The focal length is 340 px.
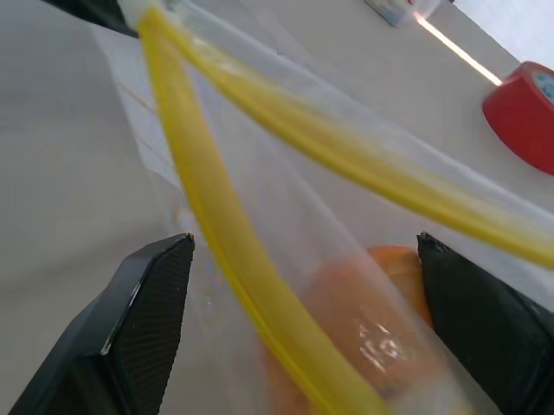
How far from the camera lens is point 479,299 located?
0.253 feet

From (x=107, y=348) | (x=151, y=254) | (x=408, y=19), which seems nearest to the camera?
(x=107, y=348)

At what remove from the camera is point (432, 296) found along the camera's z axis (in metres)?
0.09

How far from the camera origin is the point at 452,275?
8.6 centimetres

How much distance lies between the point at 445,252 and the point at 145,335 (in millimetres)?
76

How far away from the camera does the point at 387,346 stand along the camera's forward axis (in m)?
0.09

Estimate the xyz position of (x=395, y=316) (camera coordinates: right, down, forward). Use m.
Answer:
(0.034, 0.030, 0.093)

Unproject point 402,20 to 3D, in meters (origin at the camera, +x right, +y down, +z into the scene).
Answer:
(0.146, -0.210, 0.377)

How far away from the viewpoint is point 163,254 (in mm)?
79

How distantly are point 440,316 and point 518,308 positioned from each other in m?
0.02

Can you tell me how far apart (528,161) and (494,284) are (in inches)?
12.96

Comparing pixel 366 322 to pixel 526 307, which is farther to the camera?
pixel 366 322

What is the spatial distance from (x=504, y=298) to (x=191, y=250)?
78 mm

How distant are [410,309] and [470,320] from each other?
0.02 m

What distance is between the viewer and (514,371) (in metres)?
0.07

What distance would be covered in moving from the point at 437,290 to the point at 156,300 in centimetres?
7.1

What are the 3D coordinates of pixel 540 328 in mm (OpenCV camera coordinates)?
(50, 23, 62)

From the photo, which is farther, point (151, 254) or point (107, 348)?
point (151, 254)

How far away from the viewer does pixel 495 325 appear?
72mm

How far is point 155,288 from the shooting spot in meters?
0.07

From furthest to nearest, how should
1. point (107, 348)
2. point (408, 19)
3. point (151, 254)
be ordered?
1. point (408, 19)
2. point (151, 254)
3. point (107, 348)

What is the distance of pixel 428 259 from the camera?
0.09 metres
